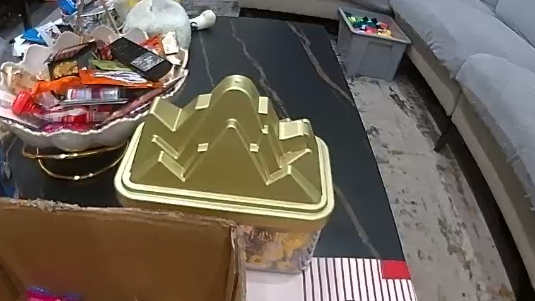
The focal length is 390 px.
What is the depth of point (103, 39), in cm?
58.0
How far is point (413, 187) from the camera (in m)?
1.086
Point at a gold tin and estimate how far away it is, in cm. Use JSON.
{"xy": [220, 154], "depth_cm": 33.6}
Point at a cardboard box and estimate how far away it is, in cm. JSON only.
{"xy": [178, 263], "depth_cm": 31.0}
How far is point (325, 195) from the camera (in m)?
0.355
